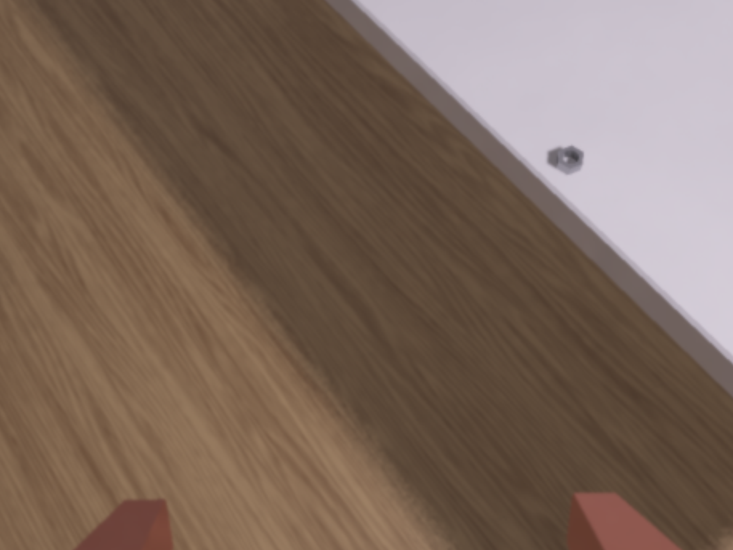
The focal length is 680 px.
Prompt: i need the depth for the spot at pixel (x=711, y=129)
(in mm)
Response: 381 millimeters

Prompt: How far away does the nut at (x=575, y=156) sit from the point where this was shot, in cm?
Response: 37.8 centimeters

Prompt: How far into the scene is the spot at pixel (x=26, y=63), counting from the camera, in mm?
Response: 1516 millimeters

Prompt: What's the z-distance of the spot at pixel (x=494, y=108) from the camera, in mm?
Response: 398 millimeters

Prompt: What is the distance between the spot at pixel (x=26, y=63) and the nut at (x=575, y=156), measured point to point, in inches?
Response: 58.7 inches

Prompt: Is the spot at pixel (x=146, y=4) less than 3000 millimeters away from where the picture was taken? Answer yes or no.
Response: Yes

